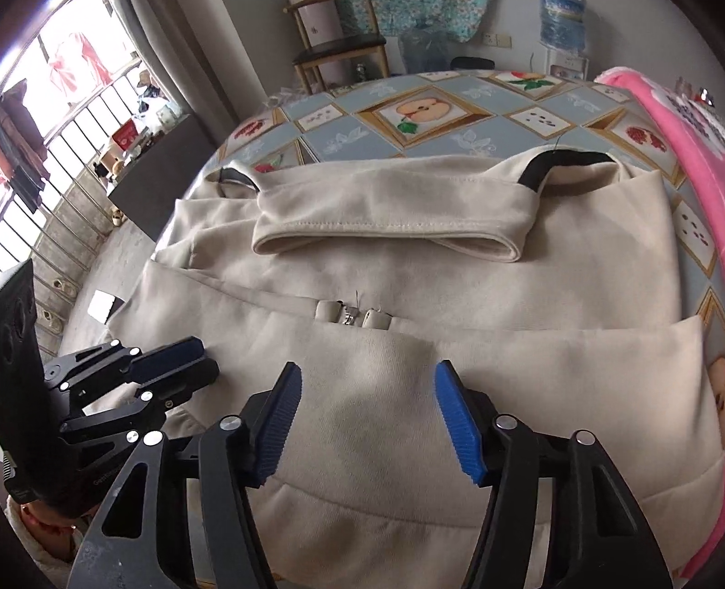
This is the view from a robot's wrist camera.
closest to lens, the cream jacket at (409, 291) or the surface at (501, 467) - the surface at (501, 467)
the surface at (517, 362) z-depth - 116 mm
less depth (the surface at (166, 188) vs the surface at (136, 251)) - the surface at (166, 188)
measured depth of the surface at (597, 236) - 131 mm
